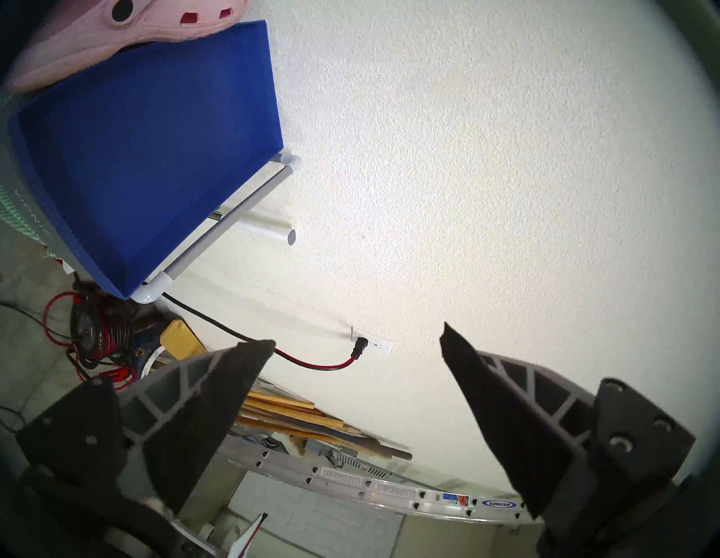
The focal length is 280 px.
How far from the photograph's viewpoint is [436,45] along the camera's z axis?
0.869 ft

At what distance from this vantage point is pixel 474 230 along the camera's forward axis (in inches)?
15.74

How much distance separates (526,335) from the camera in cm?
49.3

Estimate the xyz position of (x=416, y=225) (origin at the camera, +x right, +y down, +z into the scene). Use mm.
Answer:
(95, -77, 432)

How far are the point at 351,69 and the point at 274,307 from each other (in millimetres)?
628

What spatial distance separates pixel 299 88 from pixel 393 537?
427.9 centimetres

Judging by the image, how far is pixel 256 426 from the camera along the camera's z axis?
1.434 metres

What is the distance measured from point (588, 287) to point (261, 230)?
0.573 m

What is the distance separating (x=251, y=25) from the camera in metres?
0.263

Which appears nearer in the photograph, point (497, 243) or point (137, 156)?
point (137, 156)

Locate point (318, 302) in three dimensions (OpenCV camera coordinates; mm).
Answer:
(-93, 70, 679)

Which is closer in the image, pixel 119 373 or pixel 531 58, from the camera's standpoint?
pixel 531 58

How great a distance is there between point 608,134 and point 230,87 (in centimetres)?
43.1

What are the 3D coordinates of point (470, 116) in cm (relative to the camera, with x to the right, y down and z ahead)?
(13.5, -18.6, 30.3)

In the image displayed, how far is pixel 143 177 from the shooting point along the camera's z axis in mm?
218

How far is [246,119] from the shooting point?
325mm

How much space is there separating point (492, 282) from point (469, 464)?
3.658 ft

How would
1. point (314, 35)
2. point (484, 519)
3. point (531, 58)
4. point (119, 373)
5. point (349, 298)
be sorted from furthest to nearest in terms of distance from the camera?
point (484, 519) > point (119, 373) > point (349, 298) > point (314, 35) > point (531, 58)

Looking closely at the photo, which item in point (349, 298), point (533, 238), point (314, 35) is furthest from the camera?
point (349, 298)

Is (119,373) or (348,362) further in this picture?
(119,373)

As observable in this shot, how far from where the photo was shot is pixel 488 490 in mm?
1365

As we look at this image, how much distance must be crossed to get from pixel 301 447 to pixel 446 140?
3164mm

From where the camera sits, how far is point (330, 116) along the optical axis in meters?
0.364
